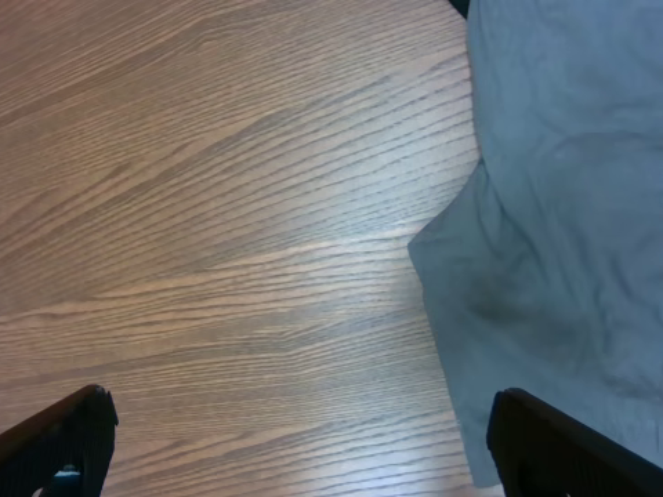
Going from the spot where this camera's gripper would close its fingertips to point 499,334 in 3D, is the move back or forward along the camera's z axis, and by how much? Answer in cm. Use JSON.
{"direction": "forward", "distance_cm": 24.9}

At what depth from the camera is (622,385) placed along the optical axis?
32.2cm

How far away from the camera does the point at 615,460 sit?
0.065 meters

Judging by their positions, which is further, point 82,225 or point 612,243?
point 82,225

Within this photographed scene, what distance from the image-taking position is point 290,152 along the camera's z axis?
0.392 m

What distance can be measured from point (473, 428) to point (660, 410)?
0.127 meters

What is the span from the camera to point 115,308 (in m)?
0.446

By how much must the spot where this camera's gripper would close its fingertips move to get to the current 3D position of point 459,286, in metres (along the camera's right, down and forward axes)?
(0.104, -0.005, 0.257)

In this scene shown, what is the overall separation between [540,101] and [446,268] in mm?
133

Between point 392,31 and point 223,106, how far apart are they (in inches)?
6.28

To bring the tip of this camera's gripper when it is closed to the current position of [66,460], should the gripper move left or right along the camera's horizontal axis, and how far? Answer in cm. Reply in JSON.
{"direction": "left", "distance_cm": 3.9}

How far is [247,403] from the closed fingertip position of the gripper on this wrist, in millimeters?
357

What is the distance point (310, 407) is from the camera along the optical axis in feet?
1.351

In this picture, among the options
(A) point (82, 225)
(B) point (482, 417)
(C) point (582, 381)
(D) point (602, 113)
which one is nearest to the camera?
(D) point (602, 113)

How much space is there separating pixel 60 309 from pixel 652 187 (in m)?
0.536

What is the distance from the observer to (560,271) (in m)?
0.333

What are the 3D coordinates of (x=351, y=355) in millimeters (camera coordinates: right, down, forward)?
(17, 95, 399)

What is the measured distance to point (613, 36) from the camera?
30.0 centimetres

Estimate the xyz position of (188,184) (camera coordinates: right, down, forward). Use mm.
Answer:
(-136, -61, 416)

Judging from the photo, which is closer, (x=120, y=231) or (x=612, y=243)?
(x=612, y=243)

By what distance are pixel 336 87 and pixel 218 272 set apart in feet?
0.647

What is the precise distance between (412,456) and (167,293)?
0.272m

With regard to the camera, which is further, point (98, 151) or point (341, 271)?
point (98, 151)

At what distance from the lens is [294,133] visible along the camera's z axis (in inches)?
15.33

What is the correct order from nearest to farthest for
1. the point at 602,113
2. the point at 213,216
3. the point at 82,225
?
the point at 602,113
the point at 213,216
the point at 82,225

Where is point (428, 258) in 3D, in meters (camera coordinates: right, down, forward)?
(0.076, 0.008, 0.360)

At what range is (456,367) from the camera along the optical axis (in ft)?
1.209
